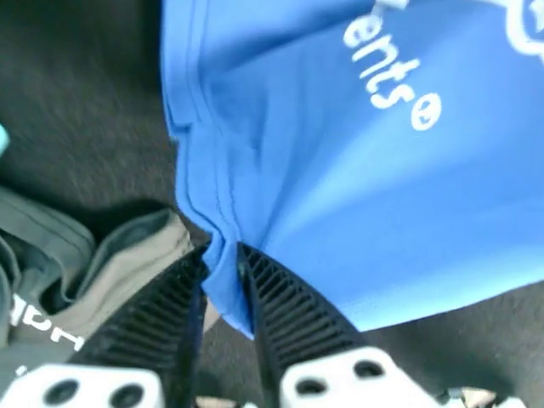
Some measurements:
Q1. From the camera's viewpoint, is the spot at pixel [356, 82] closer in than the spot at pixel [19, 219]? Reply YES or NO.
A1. YES

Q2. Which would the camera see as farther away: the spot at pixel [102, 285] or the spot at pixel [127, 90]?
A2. spot at pixel [102, 285]

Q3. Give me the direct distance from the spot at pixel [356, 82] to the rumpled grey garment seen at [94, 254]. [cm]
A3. 16.0

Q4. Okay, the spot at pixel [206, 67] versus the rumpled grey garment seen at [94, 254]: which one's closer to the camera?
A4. spot at pixel [206, 67]

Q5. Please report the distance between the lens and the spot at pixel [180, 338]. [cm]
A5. 9.1

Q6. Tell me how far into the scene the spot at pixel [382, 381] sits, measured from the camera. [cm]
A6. 7.5

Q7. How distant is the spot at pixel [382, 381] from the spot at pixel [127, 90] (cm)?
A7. 16.0

